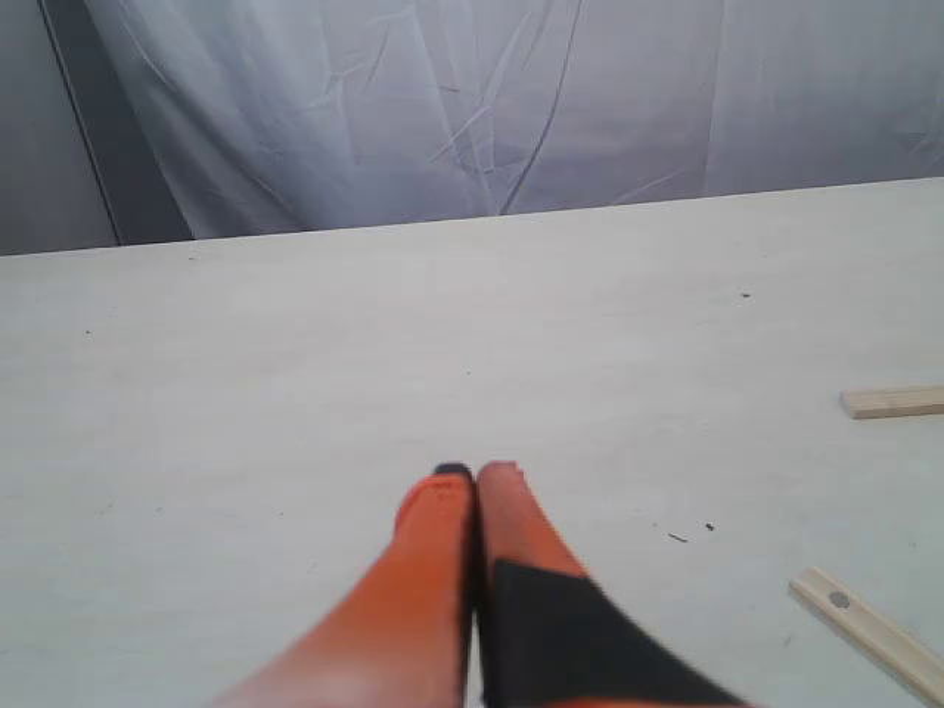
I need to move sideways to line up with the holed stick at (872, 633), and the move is 15.8 cm to the right.
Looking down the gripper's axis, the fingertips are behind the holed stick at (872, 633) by 12.8 cm.
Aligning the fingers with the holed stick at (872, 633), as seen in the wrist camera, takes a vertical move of 14.6 cm down.
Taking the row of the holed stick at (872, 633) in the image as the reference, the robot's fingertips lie above it.
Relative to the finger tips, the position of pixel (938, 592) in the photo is lower.
